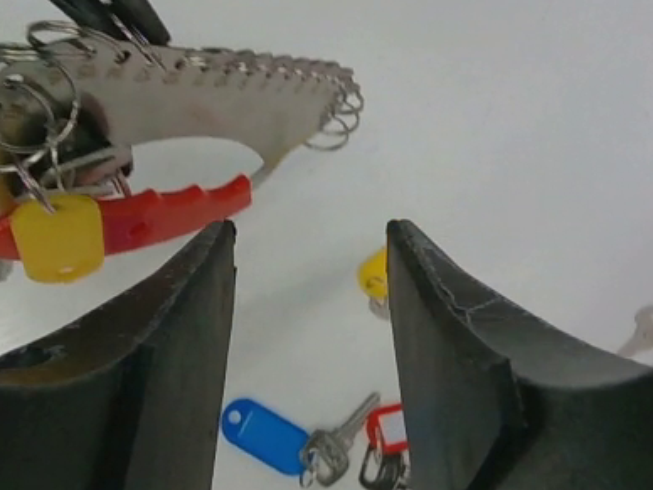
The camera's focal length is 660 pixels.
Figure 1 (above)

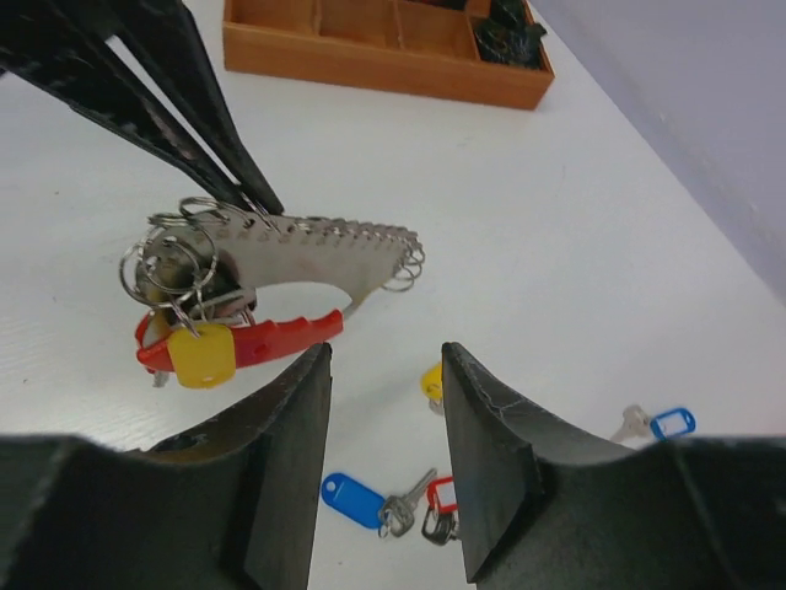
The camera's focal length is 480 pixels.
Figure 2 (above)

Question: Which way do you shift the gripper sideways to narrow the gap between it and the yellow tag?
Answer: left

